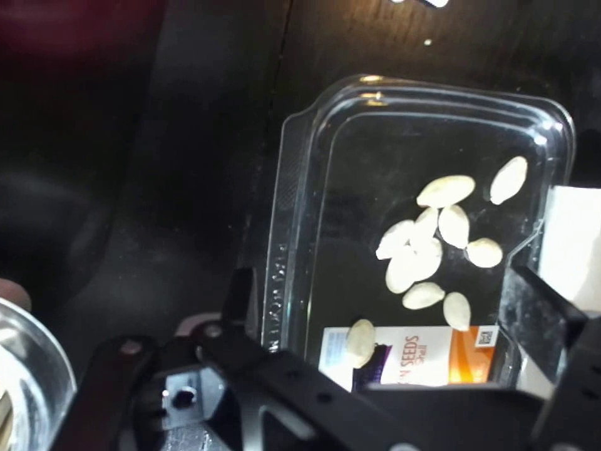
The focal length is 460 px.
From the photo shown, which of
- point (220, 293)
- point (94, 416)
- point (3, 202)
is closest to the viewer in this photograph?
point (94, 416)

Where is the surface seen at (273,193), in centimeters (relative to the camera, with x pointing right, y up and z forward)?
(-1.1, 1.3, 18.3)

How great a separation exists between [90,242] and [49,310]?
0.098 ft

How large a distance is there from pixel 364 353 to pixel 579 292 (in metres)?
0.114

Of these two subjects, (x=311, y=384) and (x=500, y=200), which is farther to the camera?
(x=500, y=200)

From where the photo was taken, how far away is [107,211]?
16.7cm

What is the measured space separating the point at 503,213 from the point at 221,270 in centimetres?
13.1

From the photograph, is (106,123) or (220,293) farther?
(220,293)

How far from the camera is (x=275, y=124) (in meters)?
0.176

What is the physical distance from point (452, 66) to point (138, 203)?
136 mm

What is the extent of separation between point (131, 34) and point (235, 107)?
42 mm

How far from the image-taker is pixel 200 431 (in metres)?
0.199

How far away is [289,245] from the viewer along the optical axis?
190mm

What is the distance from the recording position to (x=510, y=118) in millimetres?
200

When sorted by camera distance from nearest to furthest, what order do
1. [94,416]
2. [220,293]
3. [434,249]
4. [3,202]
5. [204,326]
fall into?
[94,416] < [204,326] < [3,202] < [220,293] < [434,249]

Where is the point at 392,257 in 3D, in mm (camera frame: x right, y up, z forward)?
(41, -14, 203)

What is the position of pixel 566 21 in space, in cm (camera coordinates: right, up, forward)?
(11.3, 8.7, 19.8)

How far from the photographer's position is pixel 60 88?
0.154m

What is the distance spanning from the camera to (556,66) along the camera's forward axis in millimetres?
202

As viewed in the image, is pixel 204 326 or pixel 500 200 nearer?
pixel 204 326

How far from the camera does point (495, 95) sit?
0.636 ft

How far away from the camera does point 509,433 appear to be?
84 millimetres

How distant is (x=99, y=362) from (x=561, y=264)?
212mm
